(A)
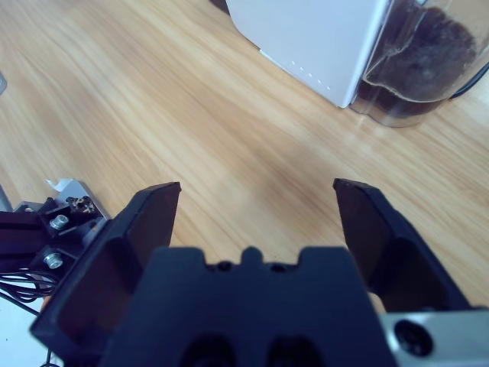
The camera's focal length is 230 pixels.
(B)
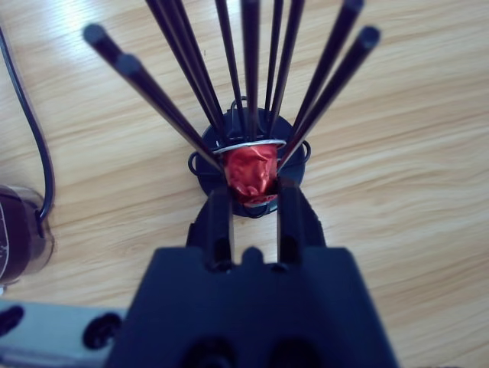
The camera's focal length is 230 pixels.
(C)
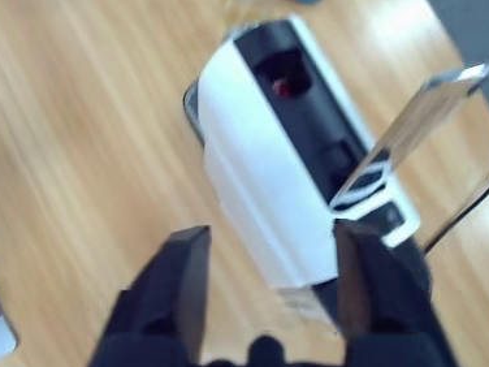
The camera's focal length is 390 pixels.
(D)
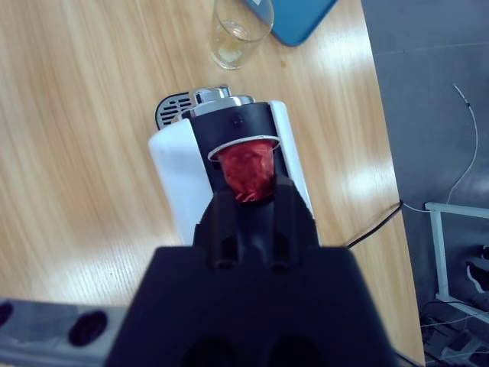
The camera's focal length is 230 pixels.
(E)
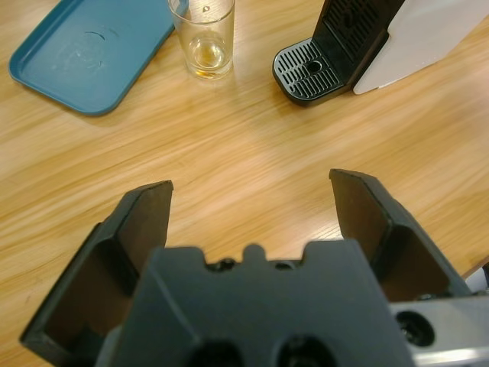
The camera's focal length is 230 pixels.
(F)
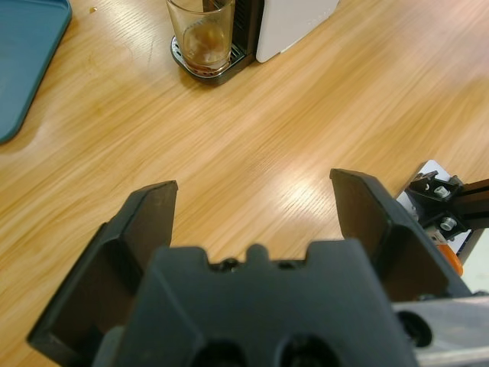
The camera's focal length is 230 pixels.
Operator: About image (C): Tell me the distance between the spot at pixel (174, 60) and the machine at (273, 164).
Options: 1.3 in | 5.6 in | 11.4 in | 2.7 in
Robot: 11.4 in
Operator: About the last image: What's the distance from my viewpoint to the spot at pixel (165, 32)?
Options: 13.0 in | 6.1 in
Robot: 13.0 in
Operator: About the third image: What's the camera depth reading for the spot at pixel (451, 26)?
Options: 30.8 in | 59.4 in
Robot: 59.4 in
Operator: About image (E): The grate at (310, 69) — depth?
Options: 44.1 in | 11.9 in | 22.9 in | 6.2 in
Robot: 11.9 in
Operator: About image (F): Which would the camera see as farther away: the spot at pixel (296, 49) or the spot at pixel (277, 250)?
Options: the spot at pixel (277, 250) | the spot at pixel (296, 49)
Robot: the spot at pixel (296, 49)
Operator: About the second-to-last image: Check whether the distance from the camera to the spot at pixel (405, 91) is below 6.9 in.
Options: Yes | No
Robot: No
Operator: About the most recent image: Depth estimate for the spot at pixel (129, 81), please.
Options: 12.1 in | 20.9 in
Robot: 12.1 in
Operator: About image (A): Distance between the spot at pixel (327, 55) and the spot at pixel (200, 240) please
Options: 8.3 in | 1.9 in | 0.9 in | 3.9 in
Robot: 8.3 in
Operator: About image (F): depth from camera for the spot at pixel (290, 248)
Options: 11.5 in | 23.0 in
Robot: 11.5 in
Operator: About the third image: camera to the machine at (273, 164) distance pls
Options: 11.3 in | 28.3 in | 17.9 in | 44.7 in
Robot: 11.3 in
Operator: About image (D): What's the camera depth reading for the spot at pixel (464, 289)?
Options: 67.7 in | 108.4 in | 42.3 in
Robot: 67.7 in
